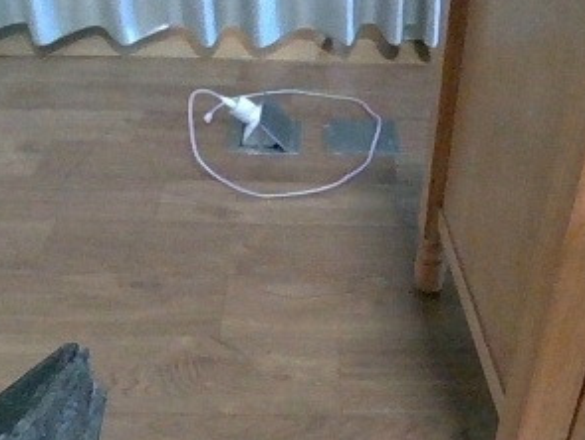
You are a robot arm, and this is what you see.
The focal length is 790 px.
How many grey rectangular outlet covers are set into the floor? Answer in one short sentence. There are two grey outlet covers in the floor.
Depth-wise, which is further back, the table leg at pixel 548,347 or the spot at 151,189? the spot at 151,189
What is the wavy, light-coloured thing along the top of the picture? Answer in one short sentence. It is the bottom of a curtain.
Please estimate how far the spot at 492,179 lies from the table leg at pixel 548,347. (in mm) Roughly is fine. approx. 181 mm
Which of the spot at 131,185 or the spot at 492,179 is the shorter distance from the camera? the spot at 492,179
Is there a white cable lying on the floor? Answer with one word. Yes
